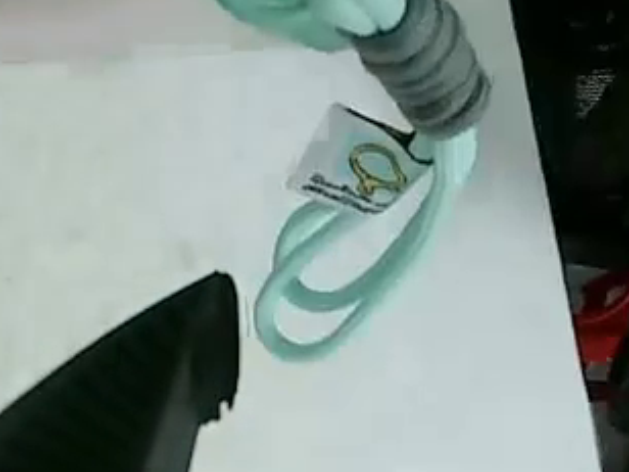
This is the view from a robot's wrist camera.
(1) What's the z-distance of the point at (166, 123) from the camera in m? Digits only.
Solution: 0.425
(2) i need the depth for the point at (92, 74)
Answer in m. Digits only.
Solution: 0.400
(3) Tell me the distance between the camera and the point at (589, 23). Answer in m. Digits only.
Solution: 0.635
